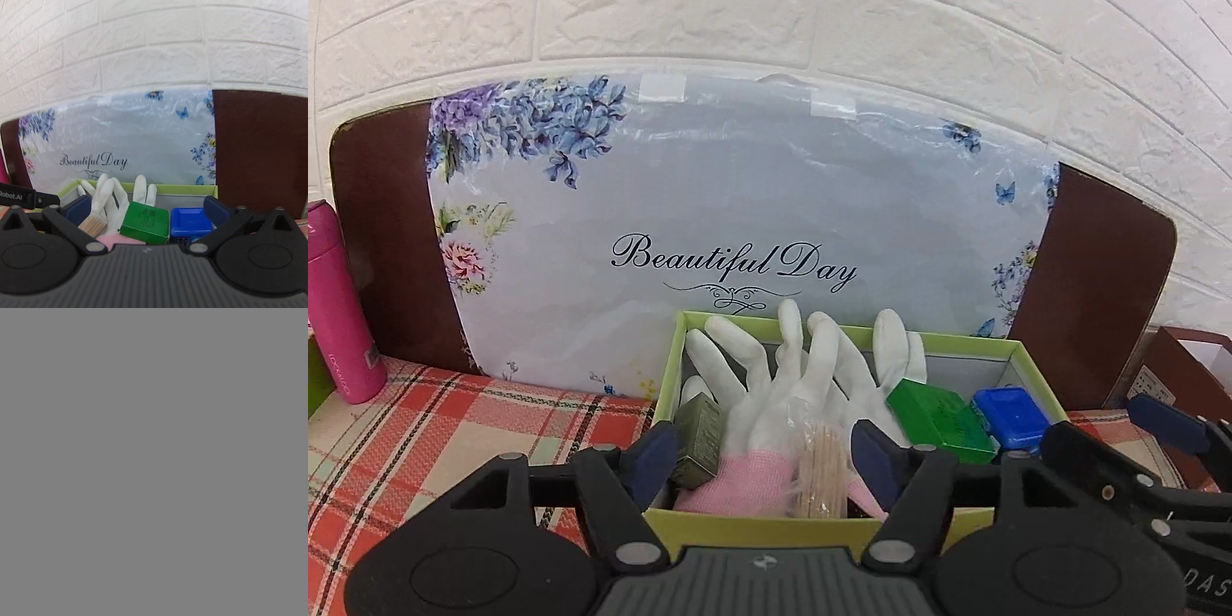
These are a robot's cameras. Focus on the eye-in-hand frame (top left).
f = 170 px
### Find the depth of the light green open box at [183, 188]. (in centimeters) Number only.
28.5

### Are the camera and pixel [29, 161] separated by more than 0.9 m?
No.

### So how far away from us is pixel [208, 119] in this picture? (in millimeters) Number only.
263

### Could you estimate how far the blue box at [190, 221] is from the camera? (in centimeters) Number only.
21.2

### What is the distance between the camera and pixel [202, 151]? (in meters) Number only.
0.279

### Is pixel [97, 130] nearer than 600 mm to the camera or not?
Yes.

